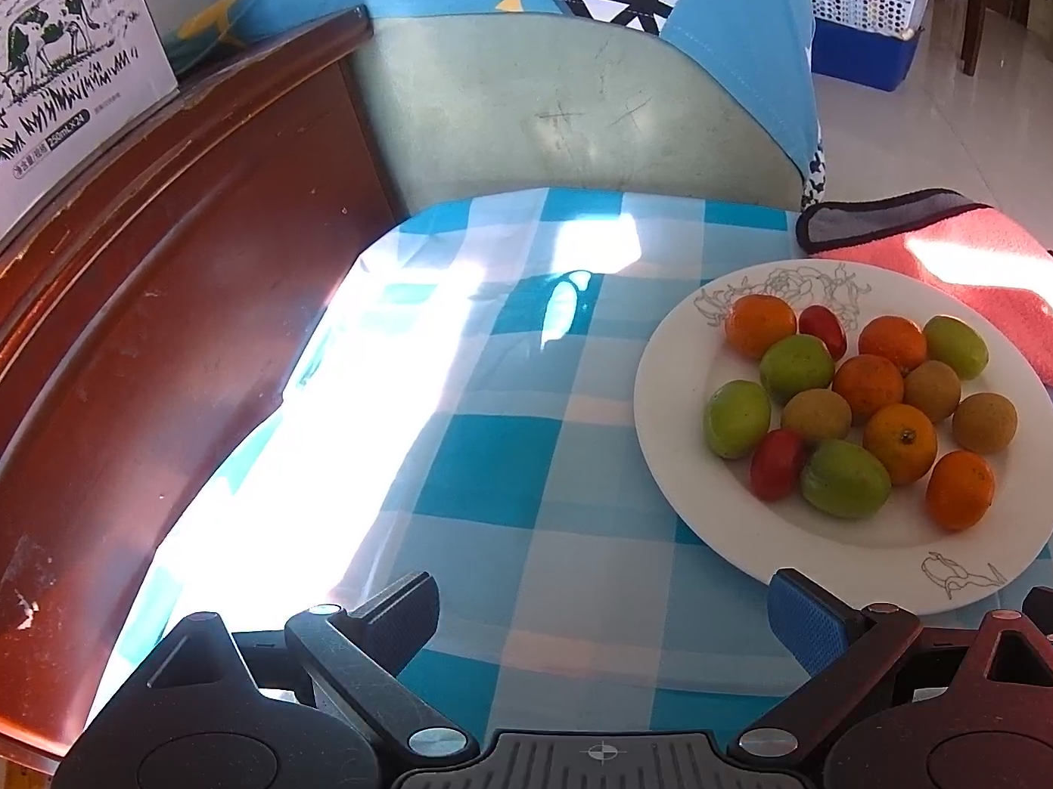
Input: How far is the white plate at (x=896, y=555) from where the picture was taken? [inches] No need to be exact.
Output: About 7 in
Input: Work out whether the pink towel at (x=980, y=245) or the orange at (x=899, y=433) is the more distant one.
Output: The pink towel
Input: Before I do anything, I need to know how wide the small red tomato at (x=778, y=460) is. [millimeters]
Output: About 20 mm
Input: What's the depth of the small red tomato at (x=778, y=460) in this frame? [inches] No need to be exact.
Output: About 8 in
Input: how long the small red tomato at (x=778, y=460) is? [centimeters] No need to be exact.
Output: About 3 cm
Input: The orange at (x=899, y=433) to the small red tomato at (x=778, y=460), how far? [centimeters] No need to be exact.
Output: About 5 cm
